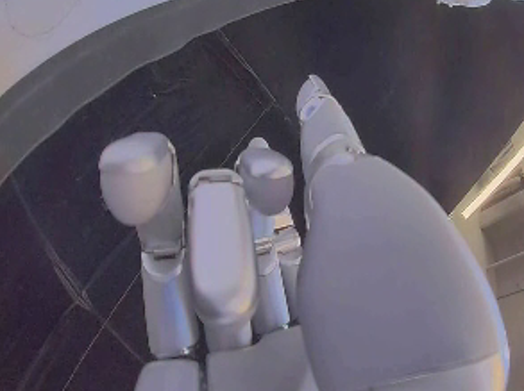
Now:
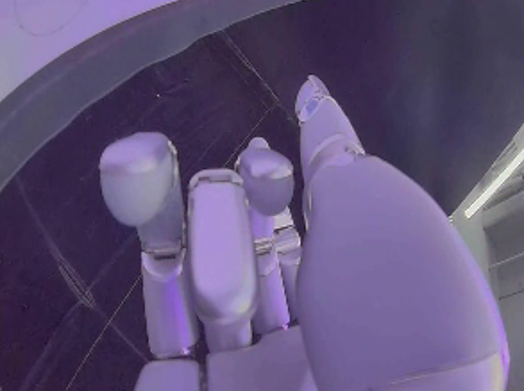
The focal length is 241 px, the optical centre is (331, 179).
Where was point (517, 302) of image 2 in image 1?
[515, 302]
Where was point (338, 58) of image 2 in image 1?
[336, 57]
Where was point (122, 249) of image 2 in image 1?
[119, 249]
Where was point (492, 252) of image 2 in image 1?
[490, 253]
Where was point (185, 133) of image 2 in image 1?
[182, 132]
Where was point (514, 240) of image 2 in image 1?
[511, 240]
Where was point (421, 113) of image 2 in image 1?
[418, 113]
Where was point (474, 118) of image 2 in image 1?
[472, 118]
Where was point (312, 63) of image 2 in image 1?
[309, 62]
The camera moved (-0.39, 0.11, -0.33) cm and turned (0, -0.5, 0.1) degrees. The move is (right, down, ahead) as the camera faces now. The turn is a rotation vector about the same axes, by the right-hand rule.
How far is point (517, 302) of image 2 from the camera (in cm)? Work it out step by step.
Match in image 1: (515, 302)
Lens distortion: too large to triangulate
Estimated depth ≈ 213.2 cm
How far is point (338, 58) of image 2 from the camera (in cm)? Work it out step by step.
Match in image 1: (336, 57)
Lens distortion: too large to triangulate
Estimated depth ≈ 102.5 cm
